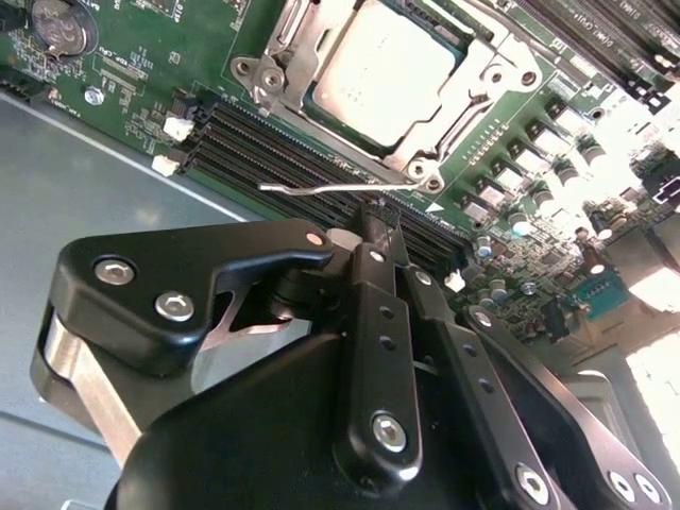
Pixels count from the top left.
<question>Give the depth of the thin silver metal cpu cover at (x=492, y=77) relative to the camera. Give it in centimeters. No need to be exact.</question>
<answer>15 cm</answer>
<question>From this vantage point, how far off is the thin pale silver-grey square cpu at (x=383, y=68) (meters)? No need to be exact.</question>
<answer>0.15 m</answer>
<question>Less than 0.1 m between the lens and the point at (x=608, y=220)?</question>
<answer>No</answer>
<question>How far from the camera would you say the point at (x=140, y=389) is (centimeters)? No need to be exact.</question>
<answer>7 cm</answer>
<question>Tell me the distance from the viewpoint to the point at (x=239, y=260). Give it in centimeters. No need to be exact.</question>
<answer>9 cm</answer>
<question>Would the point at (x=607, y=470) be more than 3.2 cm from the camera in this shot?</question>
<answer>Yes</answer>
